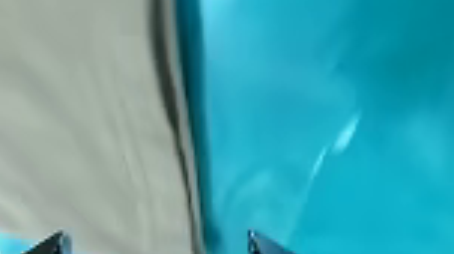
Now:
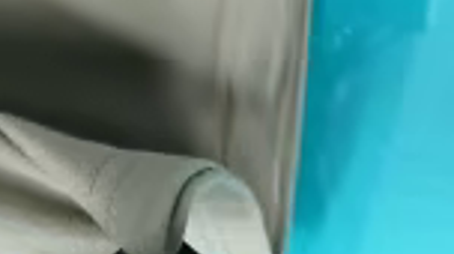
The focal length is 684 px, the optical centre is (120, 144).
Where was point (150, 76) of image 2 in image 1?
out of view
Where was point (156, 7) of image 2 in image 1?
out of view
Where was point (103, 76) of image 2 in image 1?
out of view
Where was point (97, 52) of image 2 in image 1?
out of view
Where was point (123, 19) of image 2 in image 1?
out of view
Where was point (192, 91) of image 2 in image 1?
out of view
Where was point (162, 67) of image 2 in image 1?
out of view
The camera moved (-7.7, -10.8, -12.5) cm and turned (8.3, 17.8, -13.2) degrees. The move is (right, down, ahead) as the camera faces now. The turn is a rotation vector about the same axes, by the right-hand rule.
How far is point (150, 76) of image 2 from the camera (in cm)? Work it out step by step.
In image 1: out of view, so can't triangulate
Estimated depth ≈ 23.3 cm
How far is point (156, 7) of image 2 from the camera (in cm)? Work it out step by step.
In image 1: out of view, so can't triangulate
Estimated depth ≈ 22.6 cm
